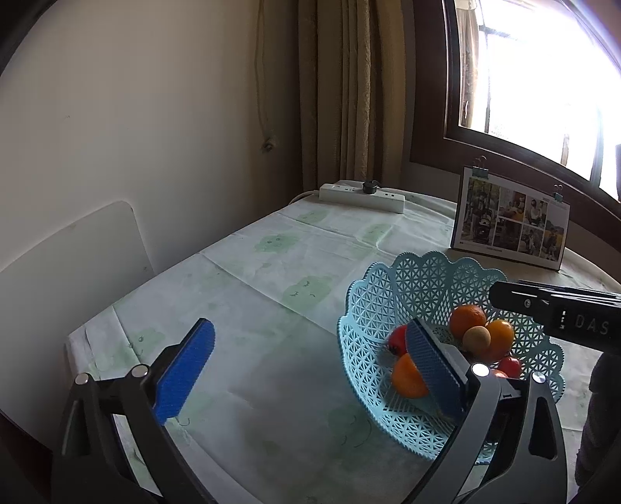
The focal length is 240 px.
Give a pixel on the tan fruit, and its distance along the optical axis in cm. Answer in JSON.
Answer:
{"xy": [476, 338], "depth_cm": 15.5}

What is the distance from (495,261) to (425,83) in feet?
2.179

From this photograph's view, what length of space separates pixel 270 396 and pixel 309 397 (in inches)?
1.19

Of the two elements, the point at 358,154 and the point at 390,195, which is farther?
the point at 358,154

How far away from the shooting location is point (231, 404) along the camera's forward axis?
151 mm

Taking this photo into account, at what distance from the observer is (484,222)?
324 millimetres

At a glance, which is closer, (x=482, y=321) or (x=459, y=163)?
(x=482, y=321)

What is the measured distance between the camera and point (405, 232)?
39.4 centimetres

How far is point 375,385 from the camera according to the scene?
0.152m

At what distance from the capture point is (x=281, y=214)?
0.446 meters

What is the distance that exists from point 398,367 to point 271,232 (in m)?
0.289

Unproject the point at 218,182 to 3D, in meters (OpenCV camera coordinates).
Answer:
(-0.258, -0.207, 0.629)

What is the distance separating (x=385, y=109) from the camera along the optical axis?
62.9 centimetres

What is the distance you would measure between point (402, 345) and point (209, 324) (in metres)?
0.150

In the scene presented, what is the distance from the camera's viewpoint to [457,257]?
0.331 metres

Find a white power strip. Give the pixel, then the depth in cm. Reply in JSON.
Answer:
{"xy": [361, 193], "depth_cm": 48.4}

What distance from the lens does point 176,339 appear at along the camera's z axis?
0.651 ft

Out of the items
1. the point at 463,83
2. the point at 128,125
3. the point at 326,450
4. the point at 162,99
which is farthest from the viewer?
the point at 463,83

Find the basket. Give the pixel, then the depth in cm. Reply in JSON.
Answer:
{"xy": [373, 306], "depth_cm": 20.6}

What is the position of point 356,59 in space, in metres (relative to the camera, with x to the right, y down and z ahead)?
(0.149, -0.600, 0.540)
